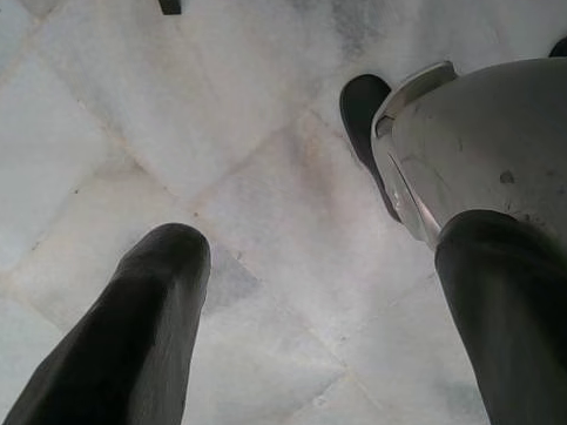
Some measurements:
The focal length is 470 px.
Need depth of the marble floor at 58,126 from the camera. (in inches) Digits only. 23.0
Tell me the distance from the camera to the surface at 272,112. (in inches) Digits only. 22.6
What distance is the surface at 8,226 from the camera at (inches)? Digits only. 24.2
